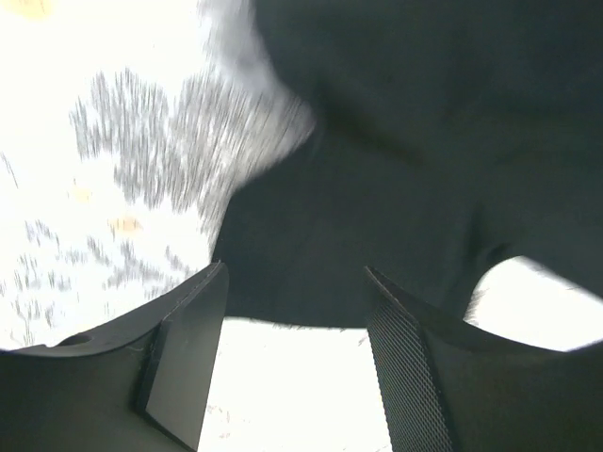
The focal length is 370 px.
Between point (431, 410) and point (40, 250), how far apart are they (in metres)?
0.222

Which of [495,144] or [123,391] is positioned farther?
[495,144]

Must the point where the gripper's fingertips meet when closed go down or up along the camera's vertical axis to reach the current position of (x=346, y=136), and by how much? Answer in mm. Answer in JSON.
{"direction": "up", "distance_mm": 71}

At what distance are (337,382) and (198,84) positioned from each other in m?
0.214

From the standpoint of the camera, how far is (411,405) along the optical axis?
0.296 ft

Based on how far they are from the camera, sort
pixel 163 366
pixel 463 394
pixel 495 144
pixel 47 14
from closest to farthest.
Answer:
pixel 463 394 → pixel 163 366 → pixel 47 14 → pixel 495 144

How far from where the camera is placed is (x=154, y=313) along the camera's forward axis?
3.71 inches

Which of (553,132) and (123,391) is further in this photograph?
(553,132)

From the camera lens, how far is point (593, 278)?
25.9 cm

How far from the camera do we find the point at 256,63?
0.193 metres

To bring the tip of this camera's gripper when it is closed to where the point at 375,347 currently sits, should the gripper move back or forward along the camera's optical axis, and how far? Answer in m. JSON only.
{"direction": "back", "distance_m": 0.019}

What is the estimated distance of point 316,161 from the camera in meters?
0.212

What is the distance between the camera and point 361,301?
0.244 metres

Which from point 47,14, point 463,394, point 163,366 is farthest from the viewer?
point 47,14

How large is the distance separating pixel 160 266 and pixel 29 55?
0.126 metres

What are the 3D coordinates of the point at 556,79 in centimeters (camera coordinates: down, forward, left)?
(-8.6, 21.0, -15.1)

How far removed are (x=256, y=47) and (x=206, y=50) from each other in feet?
0.084

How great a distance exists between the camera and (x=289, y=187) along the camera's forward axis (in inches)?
8.47

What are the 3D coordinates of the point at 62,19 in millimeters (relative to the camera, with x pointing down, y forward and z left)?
(-102, 177, 113)

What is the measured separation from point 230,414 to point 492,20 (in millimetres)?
295

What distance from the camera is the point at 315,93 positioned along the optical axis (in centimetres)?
20.1

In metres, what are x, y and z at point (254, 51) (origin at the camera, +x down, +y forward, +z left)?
(-0.093, 0.191, 0.020)

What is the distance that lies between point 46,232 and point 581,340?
373mm

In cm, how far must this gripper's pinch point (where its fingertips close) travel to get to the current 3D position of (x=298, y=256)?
8.0

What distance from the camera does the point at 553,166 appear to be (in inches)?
9.02

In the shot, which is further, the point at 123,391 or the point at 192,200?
the point at 192,200

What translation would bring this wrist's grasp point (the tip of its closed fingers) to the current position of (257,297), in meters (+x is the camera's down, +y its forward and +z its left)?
(0.025, 0.085, 0.022)
